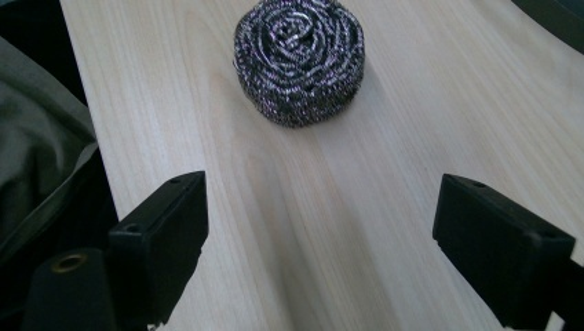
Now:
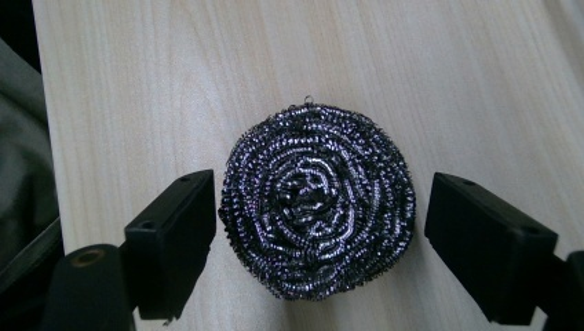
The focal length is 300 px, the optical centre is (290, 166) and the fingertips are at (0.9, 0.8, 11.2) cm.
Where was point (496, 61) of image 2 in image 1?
out of view
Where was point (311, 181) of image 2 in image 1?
[294, 24]
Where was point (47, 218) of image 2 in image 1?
[52, 187]
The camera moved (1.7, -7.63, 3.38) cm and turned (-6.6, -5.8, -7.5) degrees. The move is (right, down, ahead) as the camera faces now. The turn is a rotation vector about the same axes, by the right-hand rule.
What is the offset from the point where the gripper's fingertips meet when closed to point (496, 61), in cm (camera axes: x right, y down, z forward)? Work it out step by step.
Same point in image 1: out of view, so can't triangulate
Depth ≈ 11.9 cm
Right of the camera = (x - centre x) * depth / focal length = (496 - 290) * 11.9 / 300 = 8.2 cm
Down from the camera = (y - centre y) * depth / focal length = (61 - 166) * 11.9 / 300 = -4.2 cm
Offset = (right, down, depth) - fingertips = (8.2, -4.2, 11.9) - (0.9, 0.8, 11.2) = (7.3, -5.0, 0.7) cm
Between the fingers? no
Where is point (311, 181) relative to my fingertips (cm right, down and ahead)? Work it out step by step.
Same point in image 1: (294, 24)
Lens distortion: small
With the camera's turn undone = (294, 24) rotated by (6.6, 5.8, 7.5) degrees = (348, -19)
Parallax in y = -19 - 181 = -200 px
Pixels from centre = -19 - 166 = -185 px
Depth = (focal length * move down - pixels from centre * move ahead) / parallax = (300 * (-7.63) - (-185) * 3.38) / (-200) = (-2289 - (-625.3)) / (-200) = -1663.7 / (-200) = 8.3 cm
Right of the camera = (x - centre x) * depth / focal length = (311 - 290) * 8.3 / 300 = 0.6 cm
Down from the camera = (y - centre y) * depth / focal length = (181 - 166) * 8.3 / 300 = 0.4 cm
Offset = (right, down, depth) - fingertips = (0.6, 0.4, 8.3) - (0.9, 0.8, 11.2) = (-0.3, -0.4, -2.9) cm
Between the fingers? maybe
